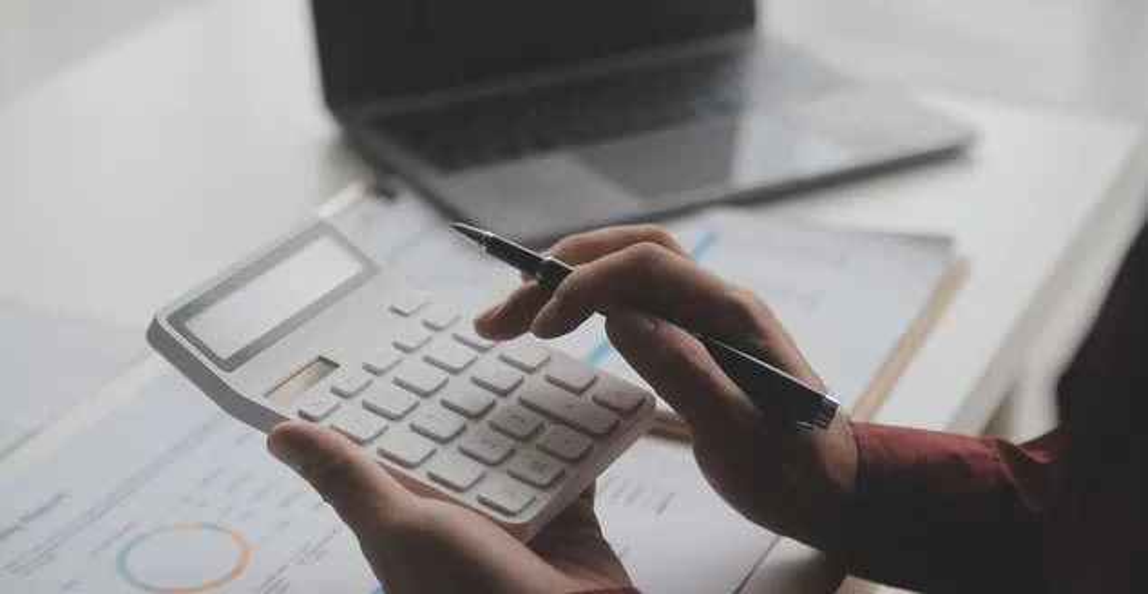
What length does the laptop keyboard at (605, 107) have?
roughly 221 millimetres

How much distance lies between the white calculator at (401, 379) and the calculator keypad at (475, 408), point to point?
roughly 30 millimetres

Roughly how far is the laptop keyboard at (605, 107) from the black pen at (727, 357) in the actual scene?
roughly 341 millimetres

